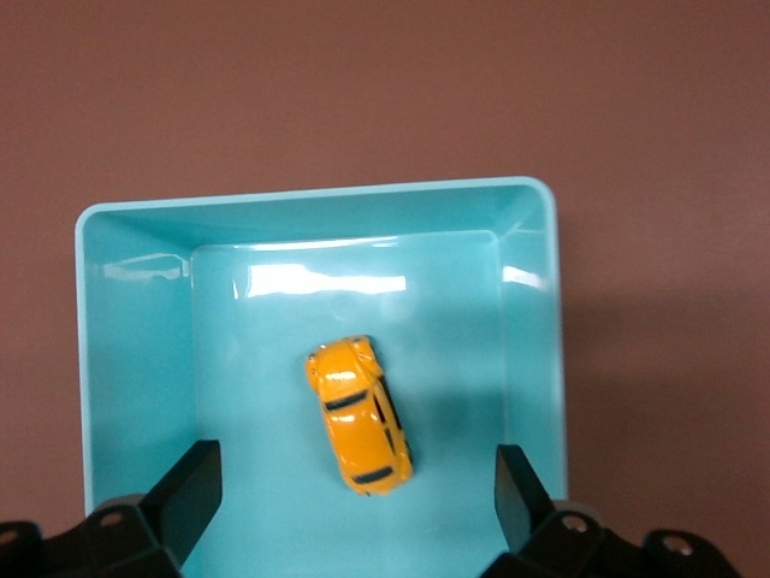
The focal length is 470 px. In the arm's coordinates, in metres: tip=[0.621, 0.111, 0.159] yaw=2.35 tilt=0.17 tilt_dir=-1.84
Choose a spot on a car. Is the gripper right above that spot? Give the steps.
Car: at (356, 413)
Spot straight below the gripper: (392, 399)
Gap right in the image ≈ -0.020 m
Gap up in the image ≈ -0.005 m
Image right, in the arm's axes = (cos(yaw), sin(yaw)) = (cos(2.35), sin(2.35)) = (-0.703, 0.711)
Image up, in the arm's axes = (-sin(yaw), cos(yaw)) = (-0.711, -0.703)
Move = gap right · image right + gap up · image up = -0.020 · (-0.703, 0.711) + (-0.005) · (-0.711, -0.703) = (0.018, -0.011) m
Goal = tip + move = (0.621, 0.111) + (0.018, -0.011) = (0.639, 0.100) m
Distance to move = √(0.018² + (-0.011)²) = 0.021 m
Lined up (within 0.02 m)? 0.021 ≥ 0.02, so no
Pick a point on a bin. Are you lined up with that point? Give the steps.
Bin: at (83, 363)
Spot straight below the gripper: (392, 399)
Gap right in the image ≈ -0.155 m
Gap up in the image ≈ 0.032 m
Image right, in the arm's axes = (cos(yaw), sin(yaw)) = (cos(2.35), sin(2.35)) = (-0.703, 0.711)
Image up, in the arm's axes = (-sin(yaw), cos(yaw)) = (-0.711, -0.703)
Move = gap right · image right + gap up · image up = -0.155 · (-0.703, 0.711) + 0.032 · (-0.711, -0.703) = (0.086, -0.133) m
Goal = tip + move = (0.621, 0.111) + (0.086, -0.133) = (0.707, -0.022) m
Distance to move = √(0.086² + (-0.133)²) = 0.158 m
Lined up (within 0.02 m)? 0.158 ≥ 0.02, so no
